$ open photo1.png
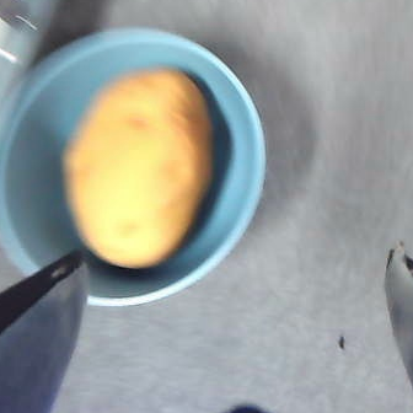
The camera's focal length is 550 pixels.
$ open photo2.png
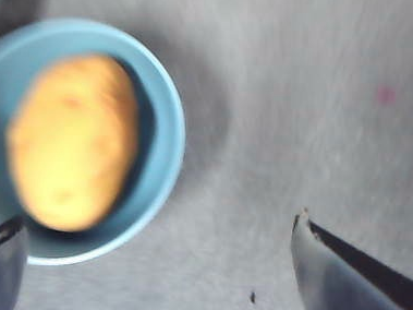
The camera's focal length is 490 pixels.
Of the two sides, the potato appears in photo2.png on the left.
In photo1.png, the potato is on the left.
